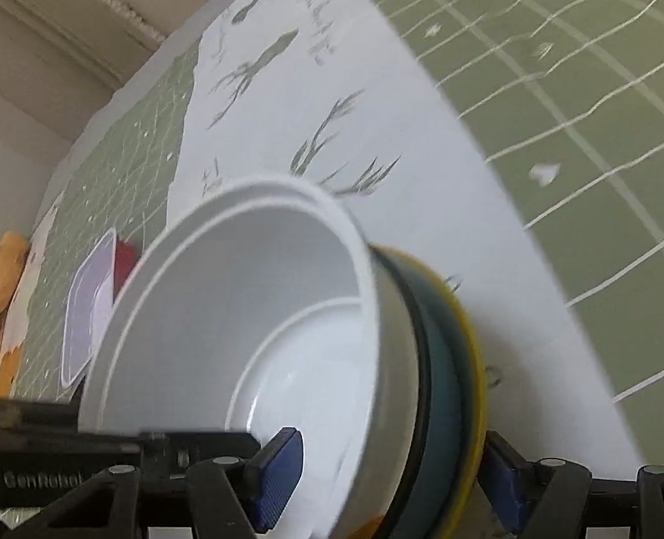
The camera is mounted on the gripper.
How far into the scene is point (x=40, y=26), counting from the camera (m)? 1.778 m
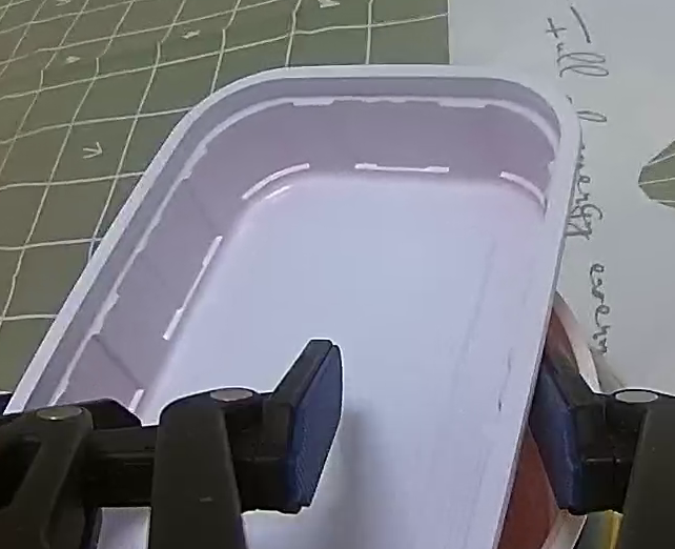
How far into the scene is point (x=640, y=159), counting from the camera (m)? 0.357 m
